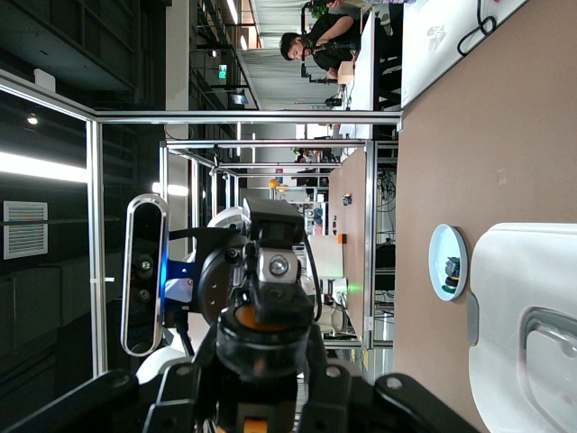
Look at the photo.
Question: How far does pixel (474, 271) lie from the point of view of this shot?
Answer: 0.428 metres.

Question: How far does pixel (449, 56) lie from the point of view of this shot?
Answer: 0.886 metres.

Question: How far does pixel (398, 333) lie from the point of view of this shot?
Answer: 1.294 metres.

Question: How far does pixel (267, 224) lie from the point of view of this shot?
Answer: 0.155 metres.

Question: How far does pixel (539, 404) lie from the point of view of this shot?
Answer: 0.310 metres.

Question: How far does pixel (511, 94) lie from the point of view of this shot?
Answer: 0.620 metres.

